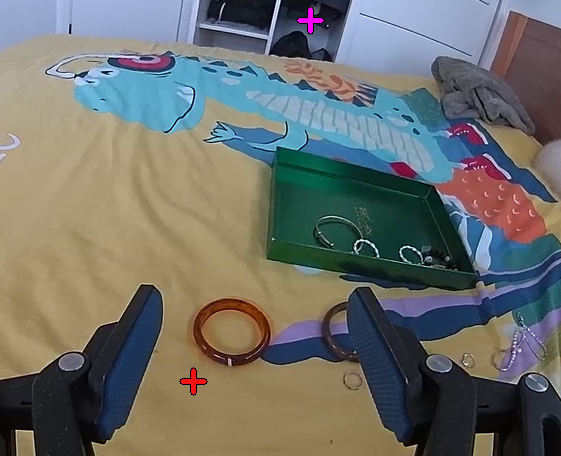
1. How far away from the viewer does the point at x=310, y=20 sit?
169.4 centimetres
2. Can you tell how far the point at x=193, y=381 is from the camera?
29.8 centimetres
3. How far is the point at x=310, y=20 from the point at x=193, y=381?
188.9 centimetres
